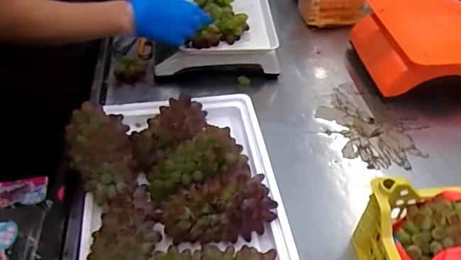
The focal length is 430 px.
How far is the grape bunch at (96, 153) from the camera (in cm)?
66.3
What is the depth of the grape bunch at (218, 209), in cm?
63.4
